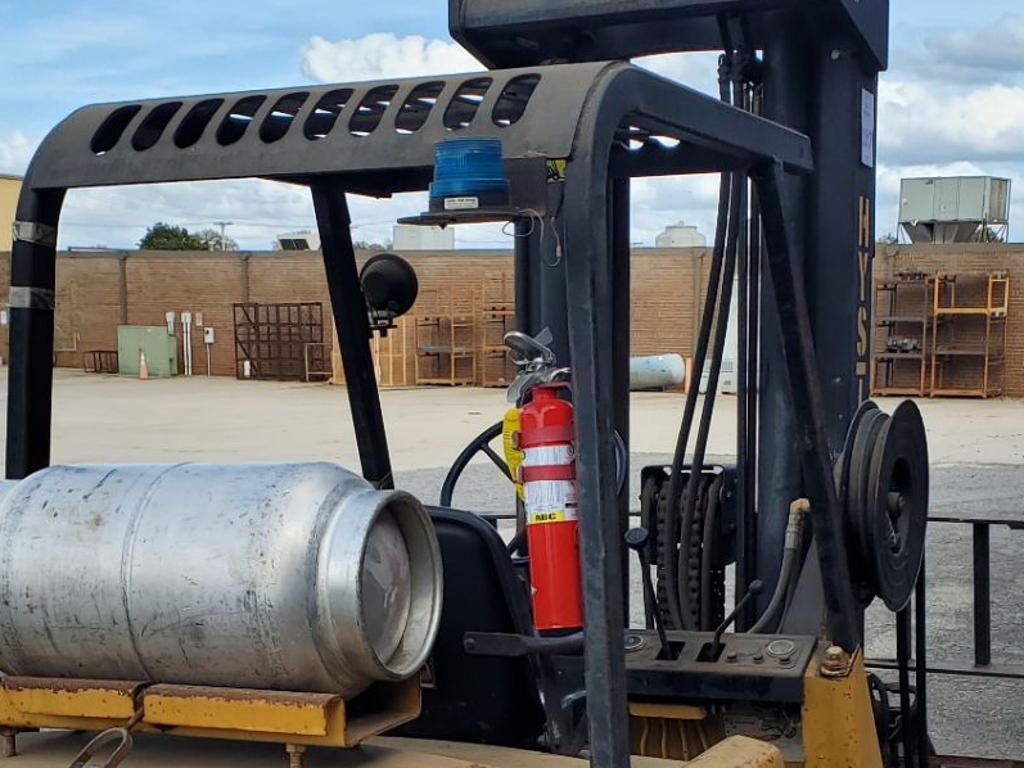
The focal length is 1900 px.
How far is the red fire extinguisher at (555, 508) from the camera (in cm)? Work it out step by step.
Edges: (544, 385), (555, 632)
True span ~ 37.0 cm
Span in the image = sqrt((555 - 544)**2 + (632 - 385)**2) = 247 px
Depth = focal length * true span / span in the image = 1900 * 37.0 / 247 = 284.6 cm
